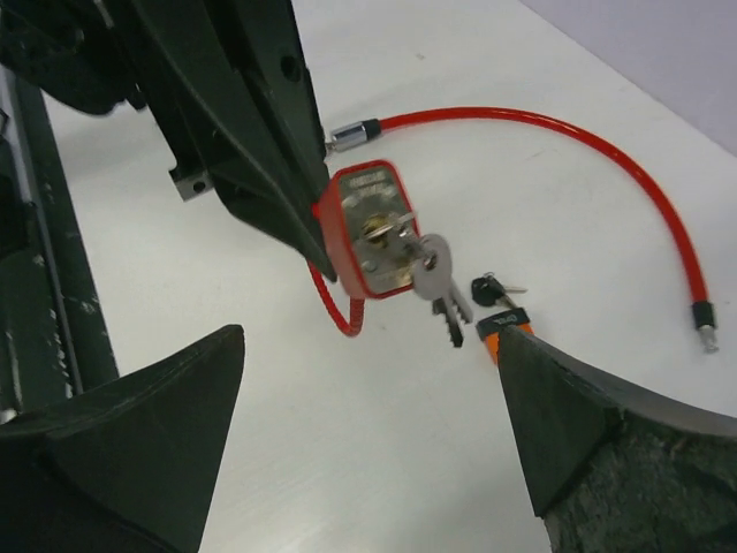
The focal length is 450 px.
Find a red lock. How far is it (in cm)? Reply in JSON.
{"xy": [364, 196], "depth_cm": 11.0}
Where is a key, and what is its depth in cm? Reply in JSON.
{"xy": [433, 282], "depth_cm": 10.9}
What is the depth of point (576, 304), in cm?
43.2
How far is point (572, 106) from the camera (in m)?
0.572
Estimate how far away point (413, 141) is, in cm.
55.2
